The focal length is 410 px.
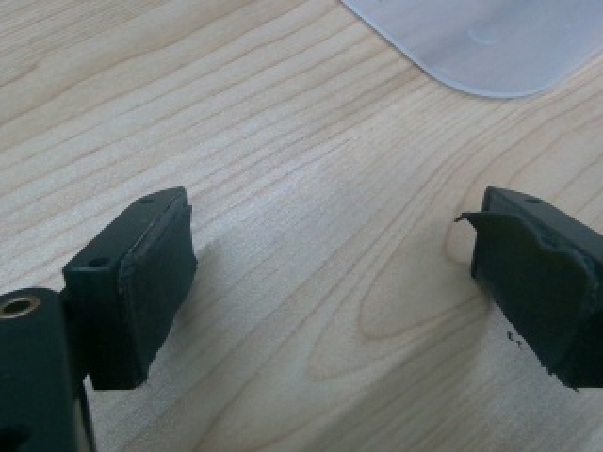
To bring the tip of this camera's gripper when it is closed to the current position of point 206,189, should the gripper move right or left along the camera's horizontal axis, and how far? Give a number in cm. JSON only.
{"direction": "left", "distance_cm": 3.8}

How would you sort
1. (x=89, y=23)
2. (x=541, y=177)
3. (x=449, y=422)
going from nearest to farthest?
1. (x=449, y=422)
2. (x=541, y=177)
3. (x=89, y=23)

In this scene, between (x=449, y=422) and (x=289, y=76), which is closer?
(x=449, y=422)

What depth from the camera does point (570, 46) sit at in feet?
0.452

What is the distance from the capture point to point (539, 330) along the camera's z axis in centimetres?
7.5

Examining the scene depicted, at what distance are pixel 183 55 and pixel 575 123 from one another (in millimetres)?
127

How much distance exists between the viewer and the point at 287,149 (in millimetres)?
120

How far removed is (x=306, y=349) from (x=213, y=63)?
0.096 m

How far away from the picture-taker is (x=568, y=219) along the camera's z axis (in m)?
0.077

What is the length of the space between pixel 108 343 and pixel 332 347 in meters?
0.051

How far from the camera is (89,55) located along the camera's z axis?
5.34 inches

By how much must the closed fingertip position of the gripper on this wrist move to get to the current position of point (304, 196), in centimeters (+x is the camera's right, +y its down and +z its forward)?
(-1.0, -1.0, 0.2)

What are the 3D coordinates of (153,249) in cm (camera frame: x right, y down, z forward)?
(-2.6, 0.4, 7.3)

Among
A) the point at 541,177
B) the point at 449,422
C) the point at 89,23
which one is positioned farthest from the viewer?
the point at 89,23

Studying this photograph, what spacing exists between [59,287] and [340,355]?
0.238 ft

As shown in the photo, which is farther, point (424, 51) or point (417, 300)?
point (424, 51)

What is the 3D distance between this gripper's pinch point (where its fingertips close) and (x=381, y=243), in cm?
1.1

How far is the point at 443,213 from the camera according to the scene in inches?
4.40

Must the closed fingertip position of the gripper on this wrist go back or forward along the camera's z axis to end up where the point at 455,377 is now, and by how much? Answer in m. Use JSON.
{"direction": "back", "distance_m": 0.017}

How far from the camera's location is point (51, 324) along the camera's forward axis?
59 millimetres

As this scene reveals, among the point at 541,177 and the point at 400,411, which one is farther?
the point at 541,177

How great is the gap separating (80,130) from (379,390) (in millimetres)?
112

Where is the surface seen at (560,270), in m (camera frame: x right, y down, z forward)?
(0.044, 0.008, 0.069)

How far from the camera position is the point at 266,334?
0.323ft

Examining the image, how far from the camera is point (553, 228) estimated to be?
73 mm

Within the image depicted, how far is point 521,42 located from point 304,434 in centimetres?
14.0

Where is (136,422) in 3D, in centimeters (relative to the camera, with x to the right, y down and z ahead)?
(-3.7, 4.4, 9.1)
